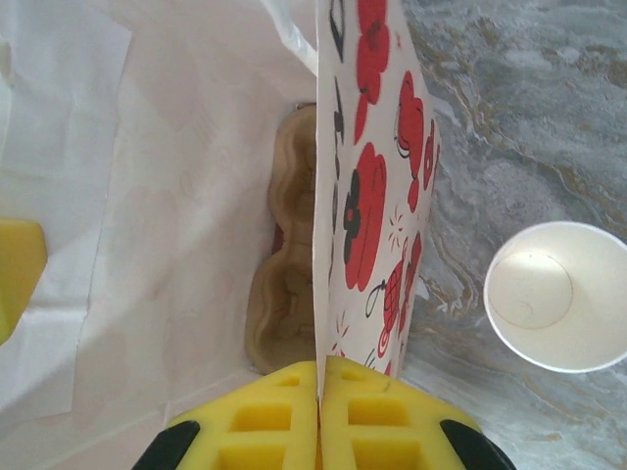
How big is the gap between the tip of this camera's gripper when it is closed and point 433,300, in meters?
0.258

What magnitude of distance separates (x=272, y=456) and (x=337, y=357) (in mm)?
35

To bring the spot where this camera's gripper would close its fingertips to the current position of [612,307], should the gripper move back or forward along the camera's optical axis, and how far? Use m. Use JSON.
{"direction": "forward", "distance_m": 0.141}

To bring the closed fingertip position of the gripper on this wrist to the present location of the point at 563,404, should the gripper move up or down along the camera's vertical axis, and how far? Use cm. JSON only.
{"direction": "down", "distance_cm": 9.7}

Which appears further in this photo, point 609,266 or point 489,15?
point 489,15

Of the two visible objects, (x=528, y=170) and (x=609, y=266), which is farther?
(x=528, y=170)

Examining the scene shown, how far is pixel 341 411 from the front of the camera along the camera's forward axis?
0.219ft

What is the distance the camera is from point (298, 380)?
0.080 meters

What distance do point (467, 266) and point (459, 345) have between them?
66 mm

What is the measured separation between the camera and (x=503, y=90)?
33.0 centimetres

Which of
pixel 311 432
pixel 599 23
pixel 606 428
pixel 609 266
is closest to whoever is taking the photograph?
pixel 311 432

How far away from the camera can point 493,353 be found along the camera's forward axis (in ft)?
1.025

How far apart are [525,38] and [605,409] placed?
308mm

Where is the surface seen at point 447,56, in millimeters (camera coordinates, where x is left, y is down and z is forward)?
(-121, -164, 347)

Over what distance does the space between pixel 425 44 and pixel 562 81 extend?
12.1cm

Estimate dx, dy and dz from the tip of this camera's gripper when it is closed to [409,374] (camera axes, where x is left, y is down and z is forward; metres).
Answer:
(-0.081, 0.085, 0.236)

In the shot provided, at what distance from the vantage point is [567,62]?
31.8 cm

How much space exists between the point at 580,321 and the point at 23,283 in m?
0.319

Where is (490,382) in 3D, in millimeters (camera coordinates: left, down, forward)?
(-144, 120, 311)

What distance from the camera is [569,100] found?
12.37 inches

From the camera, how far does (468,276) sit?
1.061ft

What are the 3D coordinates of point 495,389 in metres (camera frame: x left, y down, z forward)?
(-0.147, 0.125, 0.309)

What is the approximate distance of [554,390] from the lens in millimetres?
297

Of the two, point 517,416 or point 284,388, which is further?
point 517,416

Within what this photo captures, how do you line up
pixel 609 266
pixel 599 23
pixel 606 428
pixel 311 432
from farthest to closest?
pixel 599 23, pixel 606 428, pixel 609 266, pixel 311 432

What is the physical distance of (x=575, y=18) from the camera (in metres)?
0.319
